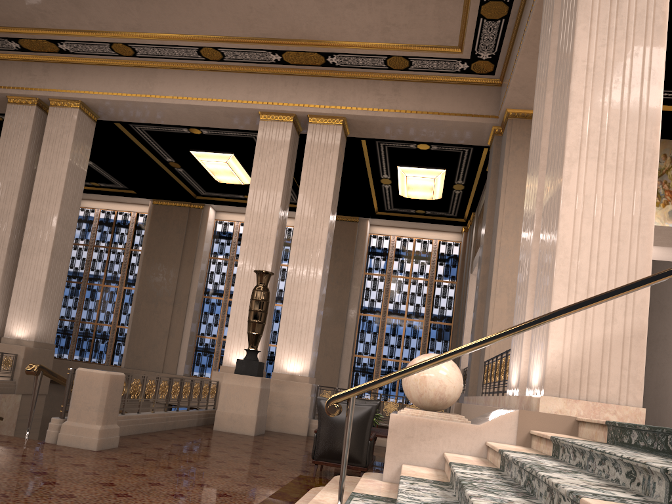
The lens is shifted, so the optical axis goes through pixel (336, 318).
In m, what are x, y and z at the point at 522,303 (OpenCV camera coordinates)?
(1.84, -0.15, 5.72)

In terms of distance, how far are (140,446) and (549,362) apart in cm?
460

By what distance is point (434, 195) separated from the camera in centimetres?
1541

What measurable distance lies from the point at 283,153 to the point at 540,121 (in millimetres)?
6838

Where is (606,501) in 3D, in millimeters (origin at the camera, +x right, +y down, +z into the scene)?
(873, 591, 1864)

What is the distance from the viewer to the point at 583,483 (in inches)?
90.5

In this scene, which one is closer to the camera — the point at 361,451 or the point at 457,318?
the point at 361,451

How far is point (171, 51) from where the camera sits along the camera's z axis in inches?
461

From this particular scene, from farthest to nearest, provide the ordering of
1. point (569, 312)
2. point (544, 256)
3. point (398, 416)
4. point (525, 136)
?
point (525, 136) > point (544, 256) > point (398, 416) > point (569, 312)

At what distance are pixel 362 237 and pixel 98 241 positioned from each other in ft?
30.5

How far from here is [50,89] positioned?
12.5 m

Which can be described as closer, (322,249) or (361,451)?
(361,451)

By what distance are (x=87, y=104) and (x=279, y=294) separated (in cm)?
828

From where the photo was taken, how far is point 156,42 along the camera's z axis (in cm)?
1148

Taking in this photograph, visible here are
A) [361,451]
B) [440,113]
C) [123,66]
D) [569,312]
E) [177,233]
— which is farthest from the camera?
[177,233]

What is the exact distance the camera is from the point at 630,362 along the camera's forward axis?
4.28 m

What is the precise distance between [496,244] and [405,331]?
325 inches

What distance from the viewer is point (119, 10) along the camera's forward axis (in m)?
10.7

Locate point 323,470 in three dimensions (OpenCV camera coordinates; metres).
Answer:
(-0.15, 1.74, 6.59)

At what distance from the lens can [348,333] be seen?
18.0 meters

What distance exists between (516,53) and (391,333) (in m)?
10.2

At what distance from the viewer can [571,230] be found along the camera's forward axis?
4.46 m

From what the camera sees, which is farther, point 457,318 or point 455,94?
point 457,318
